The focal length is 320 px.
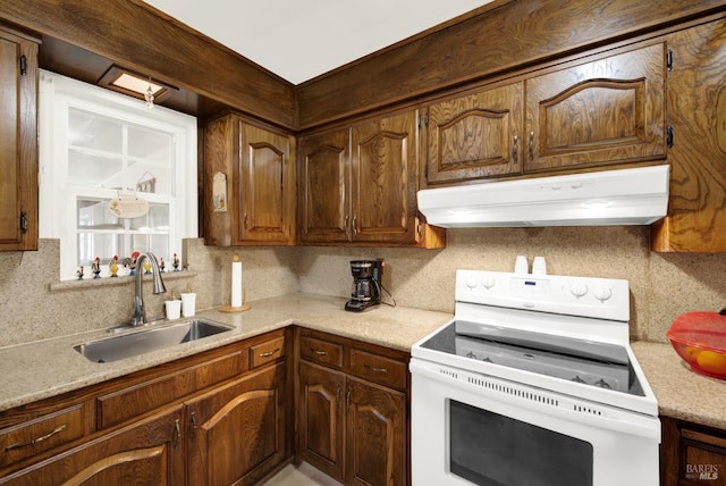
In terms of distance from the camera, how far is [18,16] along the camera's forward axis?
1143mm

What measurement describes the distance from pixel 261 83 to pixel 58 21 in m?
0.96

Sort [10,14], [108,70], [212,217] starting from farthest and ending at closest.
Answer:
[212,217] > [108,70] > [10,14]

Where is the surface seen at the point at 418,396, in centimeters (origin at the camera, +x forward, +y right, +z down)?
(132, 23, 64)

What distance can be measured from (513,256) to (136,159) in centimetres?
217

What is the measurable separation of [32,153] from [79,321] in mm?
804

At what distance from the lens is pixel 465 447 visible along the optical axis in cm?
123

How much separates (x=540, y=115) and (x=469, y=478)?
1521mm

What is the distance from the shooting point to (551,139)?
53.6 inches

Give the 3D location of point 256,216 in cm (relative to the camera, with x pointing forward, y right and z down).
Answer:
(202, -68, -17)

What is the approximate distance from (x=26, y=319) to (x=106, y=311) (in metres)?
0.28

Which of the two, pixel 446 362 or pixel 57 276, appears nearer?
pixel 446 362

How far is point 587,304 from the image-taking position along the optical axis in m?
1.42

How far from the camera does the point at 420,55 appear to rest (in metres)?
1.69

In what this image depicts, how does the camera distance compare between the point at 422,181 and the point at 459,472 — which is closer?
the point at 459,472

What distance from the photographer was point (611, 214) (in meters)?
1.19

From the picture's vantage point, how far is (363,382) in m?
1.53

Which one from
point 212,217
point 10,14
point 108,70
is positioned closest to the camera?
point 10,14

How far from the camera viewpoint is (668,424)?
905mm

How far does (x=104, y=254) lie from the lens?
5.51 feet

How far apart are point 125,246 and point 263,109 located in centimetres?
114

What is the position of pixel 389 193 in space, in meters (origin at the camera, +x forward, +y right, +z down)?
(1.81, 0.15, -0.28)

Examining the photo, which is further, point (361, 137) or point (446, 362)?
point (361, 137)
